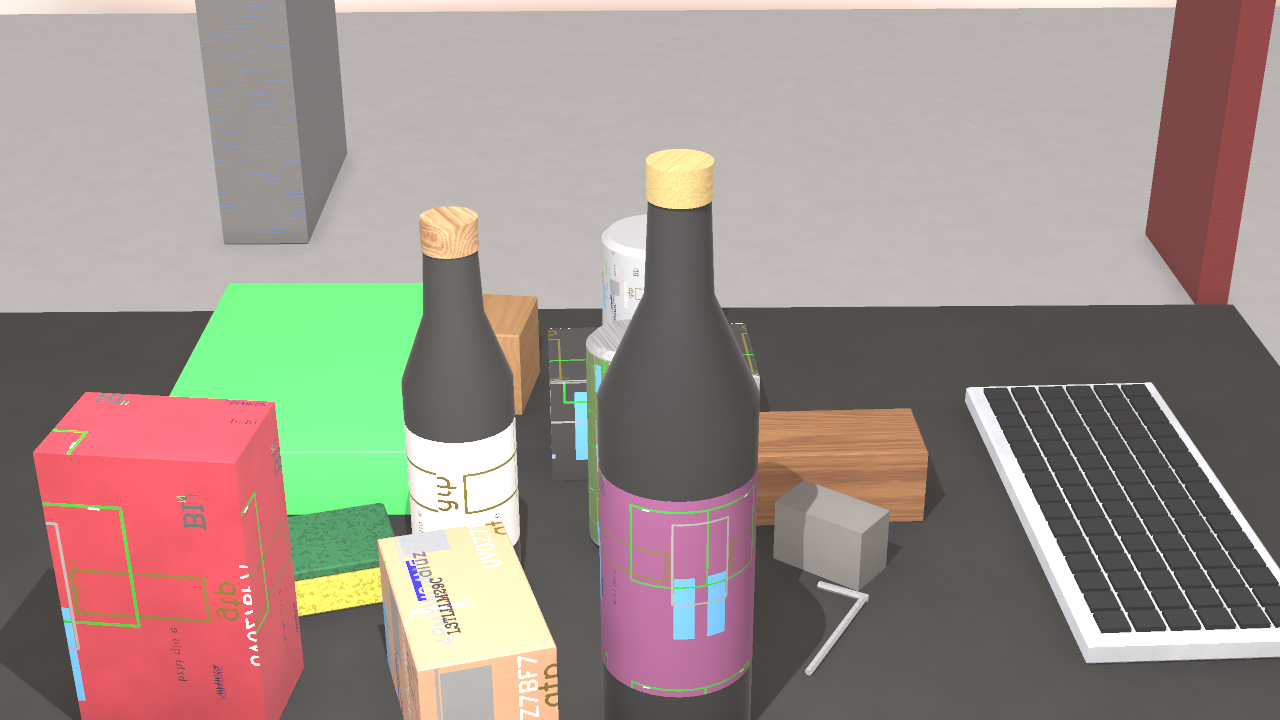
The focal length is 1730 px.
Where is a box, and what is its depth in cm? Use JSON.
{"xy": [172, 557], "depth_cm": 82.9}
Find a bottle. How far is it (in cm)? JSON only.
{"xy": [678, 476], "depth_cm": 78.4}
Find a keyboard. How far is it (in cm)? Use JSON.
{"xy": [1130, 524], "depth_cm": 102.2}
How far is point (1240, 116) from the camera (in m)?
3.27
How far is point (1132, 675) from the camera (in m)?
0.92
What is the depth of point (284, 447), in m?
1.05
